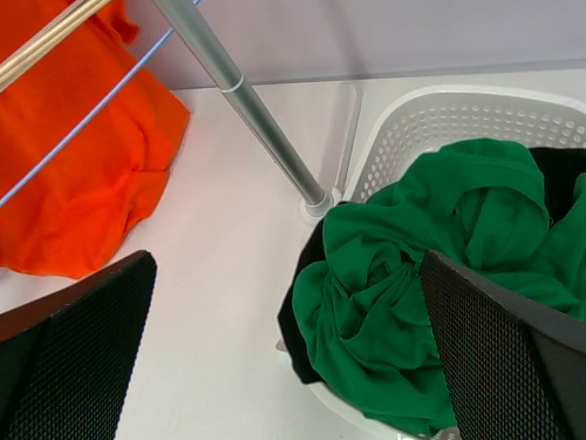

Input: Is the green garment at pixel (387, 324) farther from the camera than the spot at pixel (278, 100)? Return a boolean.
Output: false
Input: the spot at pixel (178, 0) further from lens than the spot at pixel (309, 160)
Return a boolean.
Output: false
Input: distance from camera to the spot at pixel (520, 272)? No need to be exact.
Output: 335 mm
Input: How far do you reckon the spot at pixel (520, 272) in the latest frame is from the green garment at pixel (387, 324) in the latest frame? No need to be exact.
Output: 104 mm
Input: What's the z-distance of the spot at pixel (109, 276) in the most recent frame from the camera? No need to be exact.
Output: 121 mm
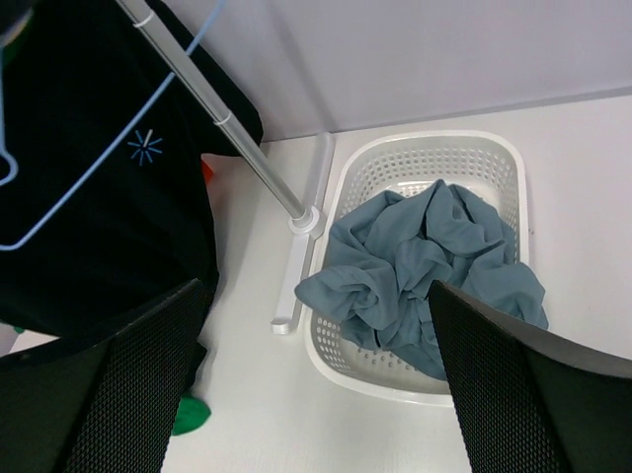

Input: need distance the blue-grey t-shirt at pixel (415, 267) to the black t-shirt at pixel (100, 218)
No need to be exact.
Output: 368 mm
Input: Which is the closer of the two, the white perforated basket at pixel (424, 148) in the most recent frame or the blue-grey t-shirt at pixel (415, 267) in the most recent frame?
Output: the blue-grey t-shirt
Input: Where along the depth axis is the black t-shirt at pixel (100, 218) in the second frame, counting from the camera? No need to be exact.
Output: 452 mm
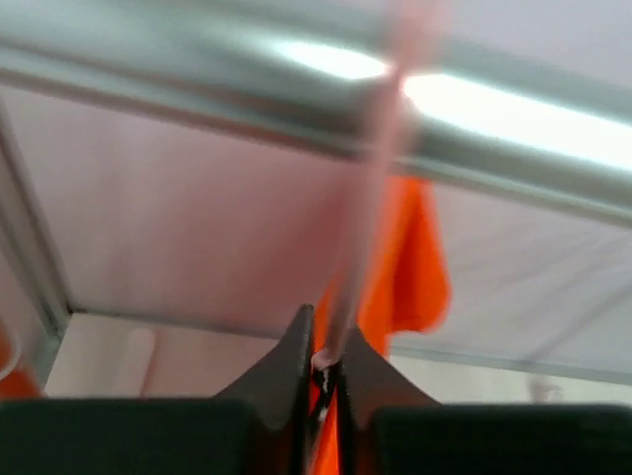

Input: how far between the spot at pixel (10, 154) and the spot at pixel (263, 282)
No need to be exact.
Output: 252 mm
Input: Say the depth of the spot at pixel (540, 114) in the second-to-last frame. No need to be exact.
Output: 600 mm
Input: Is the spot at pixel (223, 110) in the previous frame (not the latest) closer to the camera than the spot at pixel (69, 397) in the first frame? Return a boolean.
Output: false
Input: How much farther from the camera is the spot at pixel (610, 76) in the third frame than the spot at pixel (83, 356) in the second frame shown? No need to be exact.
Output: 230 mm
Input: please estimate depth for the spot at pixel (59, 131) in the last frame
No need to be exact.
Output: 360 mm
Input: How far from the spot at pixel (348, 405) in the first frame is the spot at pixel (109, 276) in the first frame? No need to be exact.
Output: 313 mm
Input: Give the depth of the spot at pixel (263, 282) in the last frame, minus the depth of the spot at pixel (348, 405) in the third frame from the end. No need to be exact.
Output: 129 mm
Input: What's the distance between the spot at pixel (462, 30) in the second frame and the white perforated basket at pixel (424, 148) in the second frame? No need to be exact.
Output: 174 mm
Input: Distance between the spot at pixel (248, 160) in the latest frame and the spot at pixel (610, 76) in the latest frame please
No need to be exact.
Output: 257 mm
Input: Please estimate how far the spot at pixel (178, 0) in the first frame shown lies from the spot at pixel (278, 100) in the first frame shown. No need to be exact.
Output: 399 mm
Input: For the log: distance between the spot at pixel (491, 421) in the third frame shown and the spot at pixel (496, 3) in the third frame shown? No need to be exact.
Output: 298 mm
